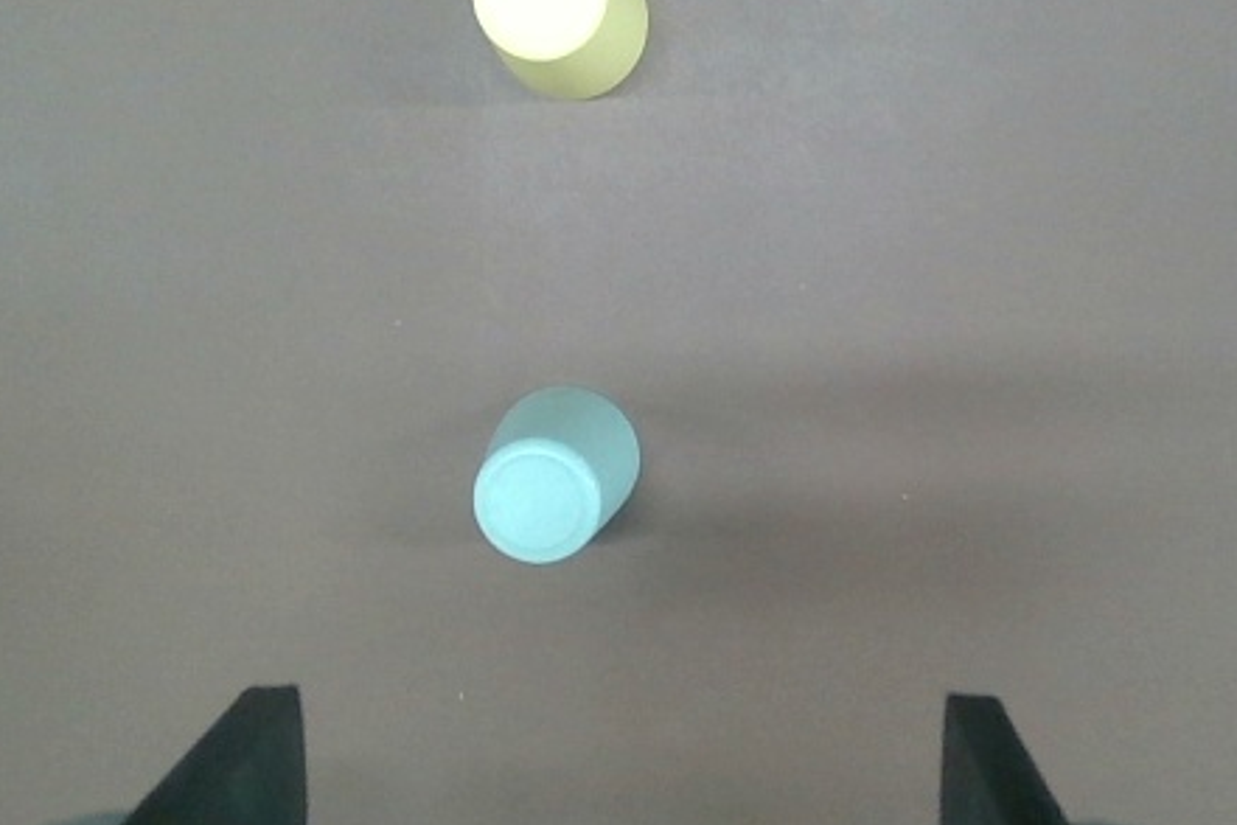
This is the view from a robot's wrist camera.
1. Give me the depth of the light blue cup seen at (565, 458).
47.0 cm.
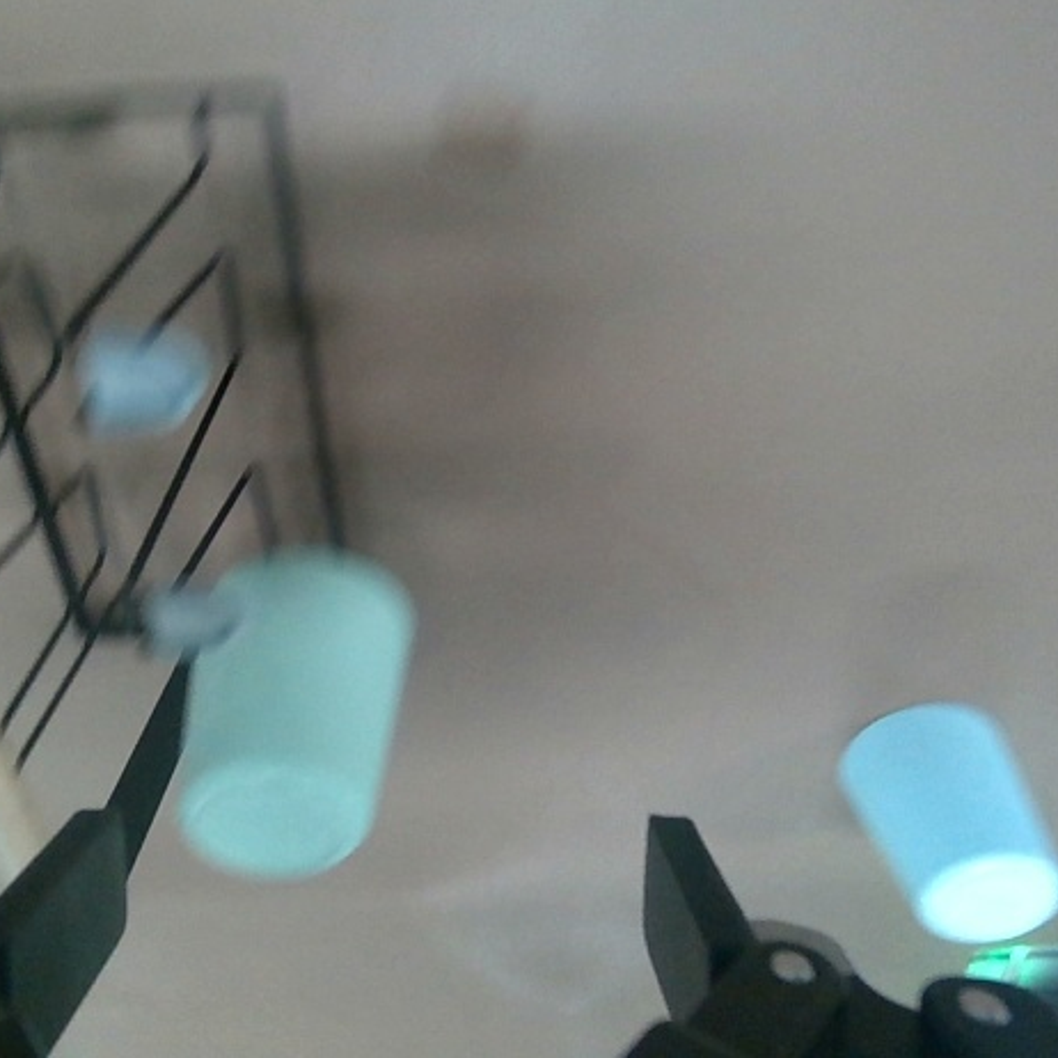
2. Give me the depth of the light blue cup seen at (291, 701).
26.8 cm.
